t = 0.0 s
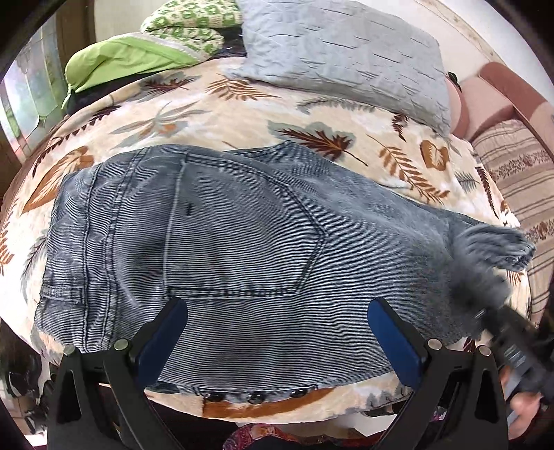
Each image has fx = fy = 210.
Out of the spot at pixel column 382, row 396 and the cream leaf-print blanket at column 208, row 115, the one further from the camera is the cream leaf-print blanket at column 208, row 115.
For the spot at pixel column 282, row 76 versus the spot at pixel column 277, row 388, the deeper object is the spot at pixel column 282, row 76.
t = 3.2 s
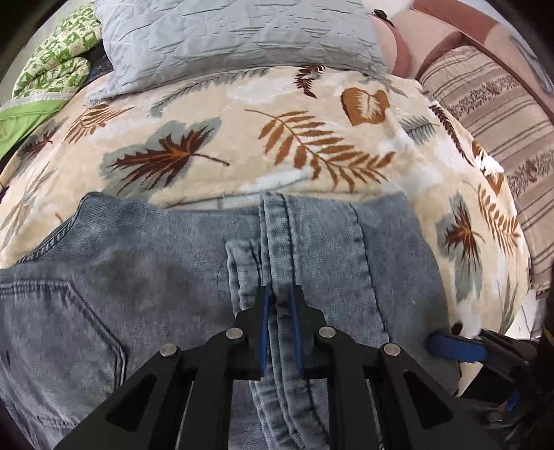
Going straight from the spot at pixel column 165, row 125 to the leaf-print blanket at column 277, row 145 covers 14.5 centimeters.
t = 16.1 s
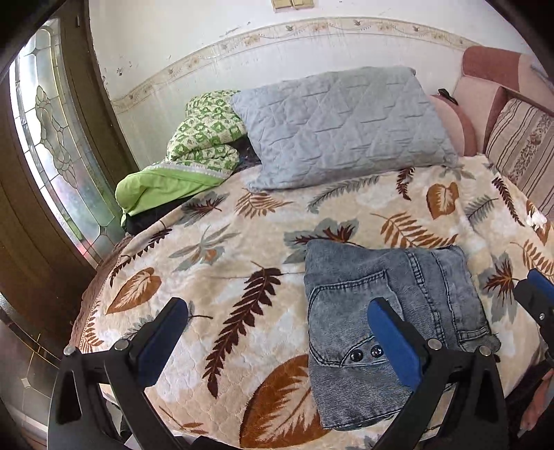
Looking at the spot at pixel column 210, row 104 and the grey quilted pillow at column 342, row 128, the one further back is the spot at pixel column 210, row 104.
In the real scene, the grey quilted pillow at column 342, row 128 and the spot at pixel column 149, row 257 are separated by 61.5 centimeters, point to point.
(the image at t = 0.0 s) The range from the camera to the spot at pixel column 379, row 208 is 22.1 centimeters.
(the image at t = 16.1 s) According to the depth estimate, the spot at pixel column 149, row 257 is 47.4 centimeters from the camera.
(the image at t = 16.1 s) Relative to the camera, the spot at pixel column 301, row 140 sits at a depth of 52.6 centimeters.
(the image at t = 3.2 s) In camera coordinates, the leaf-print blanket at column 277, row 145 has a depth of 21.1 centimeters.
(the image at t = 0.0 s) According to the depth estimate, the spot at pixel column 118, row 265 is 11.5 centimeters from the camera.
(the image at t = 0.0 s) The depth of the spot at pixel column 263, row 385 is 12.1 centimeters.
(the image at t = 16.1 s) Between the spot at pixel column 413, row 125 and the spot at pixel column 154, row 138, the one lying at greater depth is the spot at pixel column 154, row 138.
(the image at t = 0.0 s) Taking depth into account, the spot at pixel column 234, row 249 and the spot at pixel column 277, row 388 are 10.6 centimeters apart.
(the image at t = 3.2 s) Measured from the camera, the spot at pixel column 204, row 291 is 11.6 centimeters away.
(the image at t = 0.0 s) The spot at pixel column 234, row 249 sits 14.4 centimeters from the camera.
